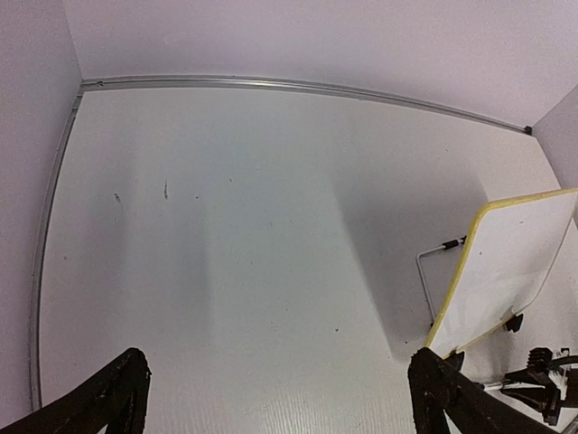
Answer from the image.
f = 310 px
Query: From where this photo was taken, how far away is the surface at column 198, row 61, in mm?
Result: 460 mm
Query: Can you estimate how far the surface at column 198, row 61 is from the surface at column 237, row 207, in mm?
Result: 274 mm
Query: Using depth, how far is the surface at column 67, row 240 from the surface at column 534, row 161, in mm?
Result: 990 mm
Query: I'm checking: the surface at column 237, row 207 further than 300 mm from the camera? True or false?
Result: true
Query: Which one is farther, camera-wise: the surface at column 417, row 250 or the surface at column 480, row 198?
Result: the surface at column 480, row 198
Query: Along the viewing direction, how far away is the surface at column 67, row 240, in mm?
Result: 306 mm
